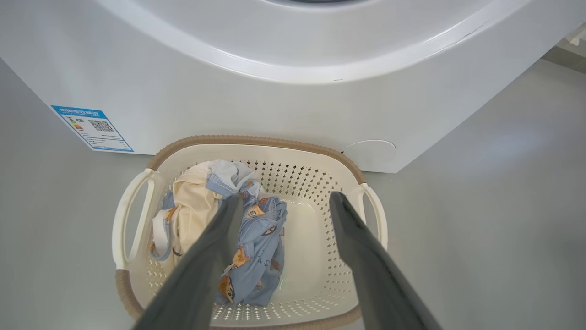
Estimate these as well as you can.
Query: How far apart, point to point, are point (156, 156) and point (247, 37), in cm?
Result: About 17.6 cm apart.
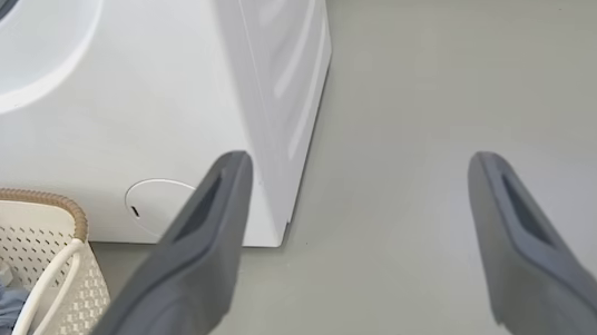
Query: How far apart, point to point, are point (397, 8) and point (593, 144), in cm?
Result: About 45.9 cm apart.
